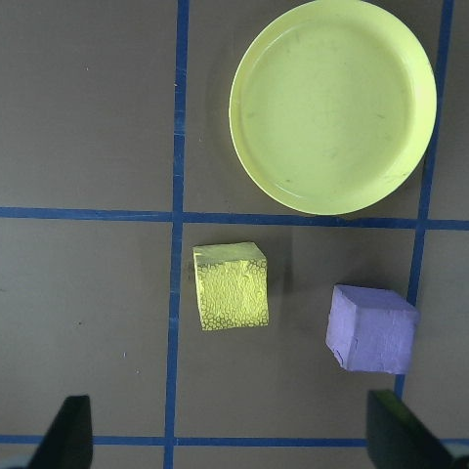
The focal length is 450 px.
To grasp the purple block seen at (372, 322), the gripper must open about 7.7 cm.
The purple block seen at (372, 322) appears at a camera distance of 39.8 cm.
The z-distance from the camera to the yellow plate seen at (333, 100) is 41.4 cm.
